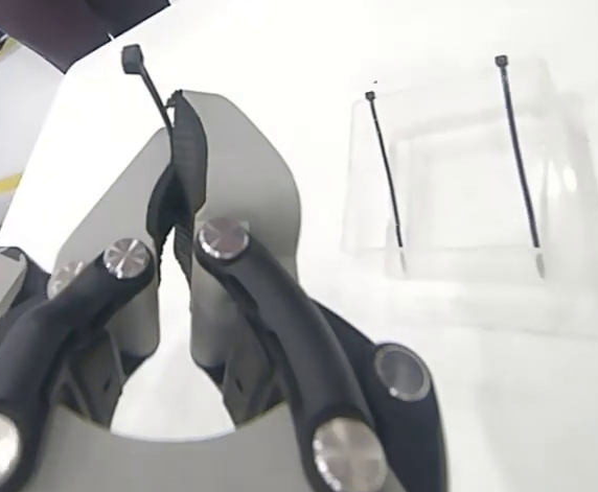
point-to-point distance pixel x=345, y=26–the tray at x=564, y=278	8.8 inches.
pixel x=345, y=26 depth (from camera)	14.2 inches.
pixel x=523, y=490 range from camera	9.3 inches.
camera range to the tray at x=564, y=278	9.8 inches.
